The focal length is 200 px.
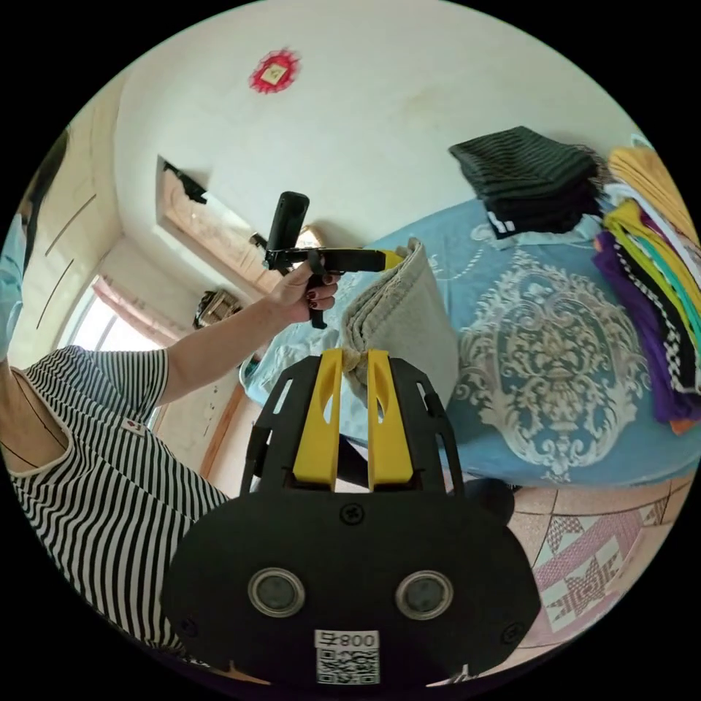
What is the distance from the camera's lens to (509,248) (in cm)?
45.1

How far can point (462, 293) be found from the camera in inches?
19.62

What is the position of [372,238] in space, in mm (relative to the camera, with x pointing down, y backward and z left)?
(-712, -1110, -109)

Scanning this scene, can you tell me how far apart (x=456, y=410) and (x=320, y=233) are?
4.300ft

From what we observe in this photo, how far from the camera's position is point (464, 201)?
2.334 feet

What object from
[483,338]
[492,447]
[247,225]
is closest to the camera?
[492,447]

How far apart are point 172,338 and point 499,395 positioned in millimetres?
3578

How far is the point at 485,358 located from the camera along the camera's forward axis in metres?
0.367

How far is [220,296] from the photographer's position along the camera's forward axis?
2.202 m

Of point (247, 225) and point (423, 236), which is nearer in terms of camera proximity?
point (423, 236)

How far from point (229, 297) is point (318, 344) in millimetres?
2216

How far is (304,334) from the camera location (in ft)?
3.465

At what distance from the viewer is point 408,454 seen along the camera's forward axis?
0.217 feet

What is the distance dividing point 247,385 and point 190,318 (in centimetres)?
241.4

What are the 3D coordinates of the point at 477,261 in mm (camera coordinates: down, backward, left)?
(-288, -515, -370)

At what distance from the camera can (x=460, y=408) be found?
1.160 feet

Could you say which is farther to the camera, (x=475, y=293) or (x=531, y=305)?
(x=475, y=293)

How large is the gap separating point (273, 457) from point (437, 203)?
1.141 metres

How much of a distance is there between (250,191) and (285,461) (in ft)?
5.317

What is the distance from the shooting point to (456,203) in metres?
0.741

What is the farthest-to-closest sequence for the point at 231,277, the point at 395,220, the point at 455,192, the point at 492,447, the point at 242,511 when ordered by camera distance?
1. the point at 231,277
2. the point at 395,220
3. the point at 455,192
4. the point at 492,447
5. the point at 242,511

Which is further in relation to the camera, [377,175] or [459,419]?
[377,175]

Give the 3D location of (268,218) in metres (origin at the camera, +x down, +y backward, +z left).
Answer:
(-0.986, -1.194, 0.614)
